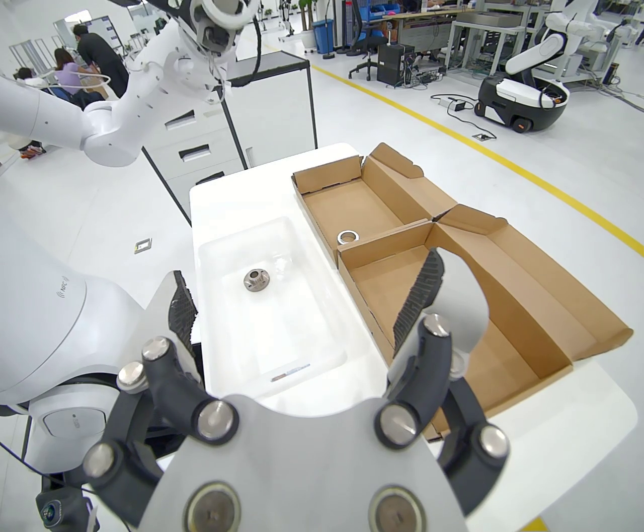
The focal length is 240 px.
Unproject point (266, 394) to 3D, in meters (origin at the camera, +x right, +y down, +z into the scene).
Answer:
(-0.071, 0.222, 0.382)

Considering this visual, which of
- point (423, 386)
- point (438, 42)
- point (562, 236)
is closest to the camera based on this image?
point (423, 386)

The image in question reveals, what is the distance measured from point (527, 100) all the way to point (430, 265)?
9.481 ft

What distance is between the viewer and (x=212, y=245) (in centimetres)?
51.5

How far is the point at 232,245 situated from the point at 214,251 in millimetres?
41

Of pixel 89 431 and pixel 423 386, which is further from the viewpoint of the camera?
pixel 89 431

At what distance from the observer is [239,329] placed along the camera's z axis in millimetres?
460

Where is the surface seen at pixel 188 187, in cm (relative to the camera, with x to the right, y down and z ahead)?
(-56.6, -31.4, 112.0)

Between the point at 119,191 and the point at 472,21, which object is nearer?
the point at 119,191

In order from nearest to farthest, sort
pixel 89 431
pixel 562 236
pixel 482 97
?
1. pixel 89 431
2. pixel 562 236
3. pixel 482 97

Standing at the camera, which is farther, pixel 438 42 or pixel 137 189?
pixel 438 42

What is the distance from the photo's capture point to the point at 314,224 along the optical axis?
571 millimetres

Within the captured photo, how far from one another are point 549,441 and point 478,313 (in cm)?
42.4

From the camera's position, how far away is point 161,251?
63.51 inches

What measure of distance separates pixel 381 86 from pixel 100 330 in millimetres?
3866

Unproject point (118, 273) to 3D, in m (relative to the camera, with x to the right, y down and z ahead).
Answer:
(-1.236, 0.120, 1.538)

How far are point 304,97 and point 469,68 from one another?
12.478ft

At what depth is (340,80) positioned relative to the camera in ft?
11.497

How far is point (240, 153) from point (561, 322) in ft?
3.874

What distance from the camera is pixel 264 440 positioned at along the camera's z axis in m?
0.054

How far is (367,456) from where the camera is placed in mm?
52

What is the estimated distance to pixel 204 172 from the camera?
1.096 m

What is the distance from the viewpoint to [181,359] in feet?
0.259
